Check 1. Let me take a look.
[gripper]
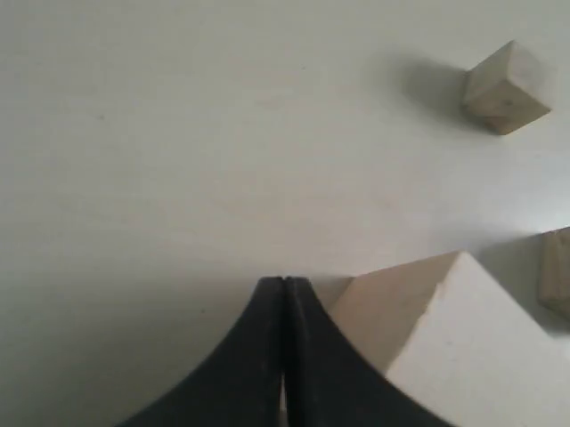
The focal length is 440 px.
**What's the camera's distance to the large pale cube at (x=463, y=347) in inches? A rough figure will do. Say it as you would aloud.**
Six inches.

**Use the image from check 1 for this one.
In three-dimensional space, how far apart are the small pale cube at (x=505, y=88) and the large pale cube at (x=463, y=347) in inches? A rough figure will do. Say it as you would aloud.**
Eight inches.

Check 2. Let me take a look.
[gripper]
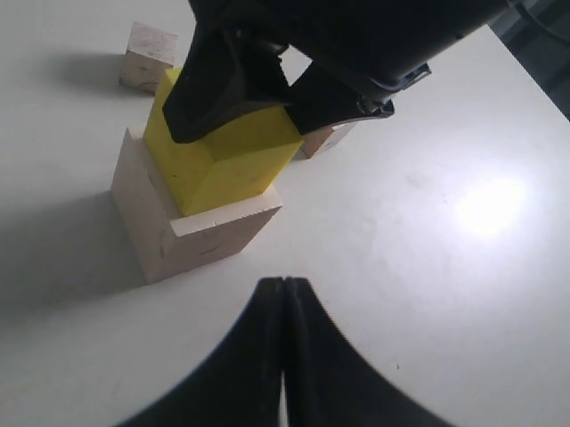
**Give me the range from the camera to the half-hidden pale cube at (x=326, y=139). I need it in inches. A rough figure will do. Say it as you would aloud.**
Seventeen inches.

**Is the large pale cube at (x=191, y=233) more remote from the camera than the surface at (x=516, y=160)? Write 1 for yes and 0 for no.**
0

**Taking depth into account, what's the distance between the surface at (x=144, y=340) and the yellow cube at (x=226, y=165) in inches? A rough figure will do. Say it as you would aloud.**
Six inches.

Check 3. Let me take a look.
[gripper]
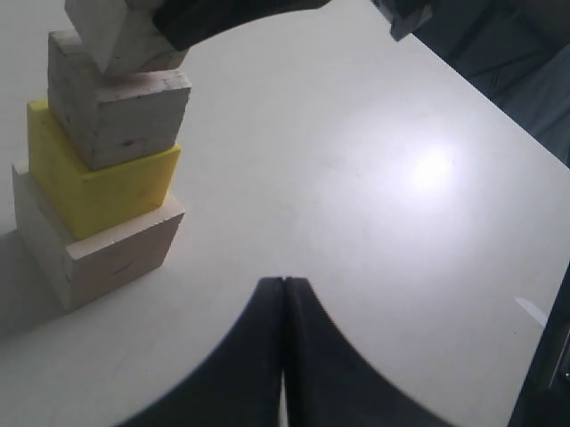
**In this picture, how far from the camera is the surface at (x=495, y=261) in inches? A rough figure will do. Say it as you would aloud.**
Twenty-two inches.

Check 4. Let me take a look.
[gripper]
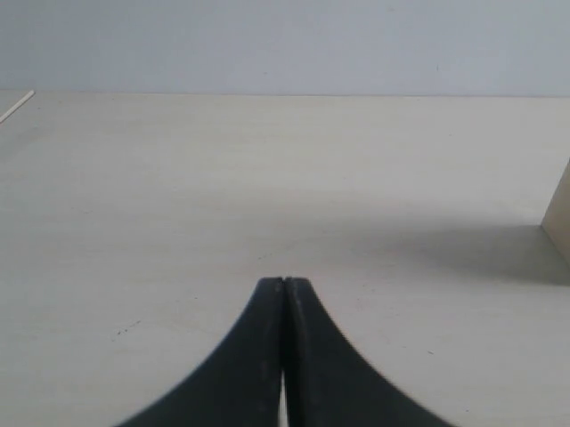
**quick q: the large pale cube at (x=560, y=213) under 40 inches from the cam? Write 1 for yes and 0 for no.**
1

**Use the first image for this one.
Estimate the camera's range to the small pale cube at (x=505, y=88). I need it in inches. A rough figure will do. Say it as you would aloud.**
Eleven inches.

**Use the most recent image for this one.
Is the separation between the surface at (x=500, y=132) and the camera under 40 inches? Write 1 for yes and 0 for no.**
1

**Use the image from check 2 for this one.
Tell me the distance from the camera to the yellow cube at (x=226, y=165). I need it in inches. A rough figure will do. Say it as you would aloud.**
Nine inches.

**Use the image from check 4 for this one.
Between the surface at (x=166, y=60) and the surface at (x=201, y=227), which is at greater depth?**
The surface at (x=166, y=60).

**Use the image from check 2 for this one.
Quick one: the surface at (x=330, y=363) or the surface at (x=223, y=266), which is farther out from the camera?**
The surface at (x=223, y=266).

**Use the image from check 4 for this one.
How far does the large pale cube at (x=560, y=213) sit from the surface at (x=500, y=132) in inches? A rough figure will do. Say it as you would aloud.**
Eight inches.

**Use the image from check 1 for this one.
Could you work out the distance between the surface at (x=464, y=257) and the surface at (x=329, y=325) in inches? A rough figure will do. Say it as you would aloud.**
Three inches.

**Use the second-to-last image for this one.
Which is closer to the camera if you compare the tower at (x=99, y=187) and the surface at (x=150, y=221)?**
The tower at (x=99, y=187).

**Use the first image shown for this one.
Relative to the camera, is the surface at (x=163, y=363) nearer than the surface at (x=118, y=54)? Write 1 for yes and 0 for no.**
1

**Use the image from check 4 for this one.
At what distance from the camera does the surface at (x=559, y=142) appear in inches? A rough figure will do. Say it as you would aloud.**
Twenty-two inches.

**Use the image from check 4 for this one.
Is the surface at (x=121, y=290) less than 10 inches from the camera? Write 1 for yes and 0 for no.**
0

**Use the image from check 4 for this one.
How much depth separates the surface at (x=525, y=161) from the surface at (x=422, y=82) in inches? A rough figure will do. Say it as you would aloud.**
Five inches.

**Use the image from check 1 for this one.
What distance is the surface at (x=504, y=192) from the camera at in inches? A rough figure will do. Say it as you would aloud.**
Twelve inches.

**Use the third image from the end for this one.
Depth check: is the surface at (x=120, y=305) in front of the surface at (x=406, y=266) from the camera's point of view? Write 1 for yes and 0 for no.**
1

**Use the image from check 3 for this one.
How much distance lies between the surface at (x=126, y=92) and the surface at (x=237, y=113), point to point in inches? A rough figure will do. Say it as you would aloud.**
Thirteen inches.

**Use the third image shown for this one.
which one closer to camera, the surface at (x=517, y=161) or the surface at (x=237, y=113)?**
The surface at (x=237, y=113).

